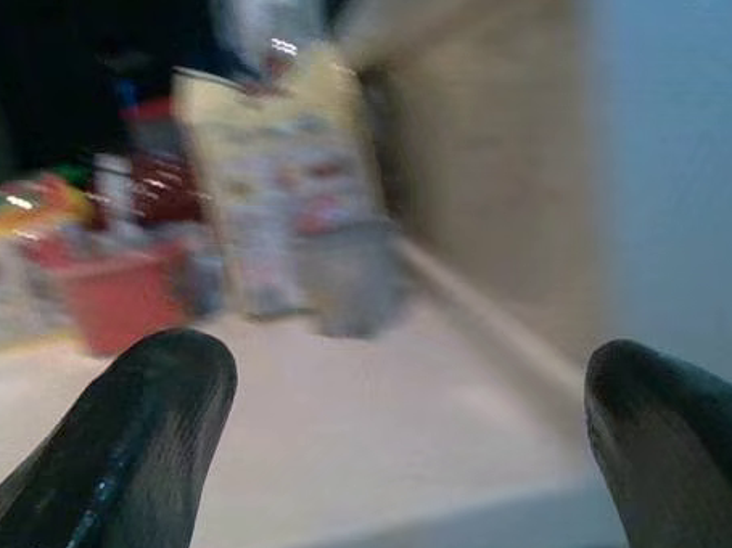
[request] How much distance separates the camera from point 727,450?
[reply] roughly 6.8 cm
[request] How much distance separates the camera from point 131,196?
[reply] roughly 63.4 cm
[request] What's the range from the camera to point 312,309?
[reply] roughly 51.8 cm
[request] What's the distance to point 108,190 from the camera position?
[reply] roughly 63.6 cm
[request] depth of point 657,95
[reply] roughly 23.7 cm
[request] What's the camera's distance to point 509,8?
[reply] roughly 29.5 cm
[request] Depth reading at point 676,484?
[reply] roughly 7.6 cm
